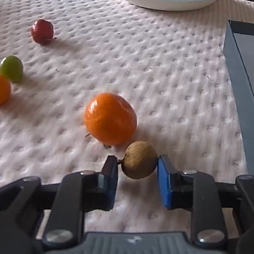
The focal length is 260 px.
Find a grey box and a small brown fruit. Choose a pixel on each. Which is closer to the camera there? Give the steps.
Grey box: at (244, 106), depth: about 19.8 cm
Small brown fruit: at (139, 164), depth: about 13.5 cm
Compare the depths: 13.5 < 19.8
Answer: small brown fruit
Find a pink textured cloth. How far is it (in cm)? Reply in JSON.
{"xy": [166, 65], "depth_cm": 28.1}
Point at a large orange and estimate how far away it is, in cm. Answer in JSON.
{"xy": [111, 118], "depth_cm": 17.9}
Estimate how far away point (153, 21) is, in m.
0.372
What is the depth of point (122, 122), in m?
0.180
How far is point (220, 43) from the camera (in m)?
0.327
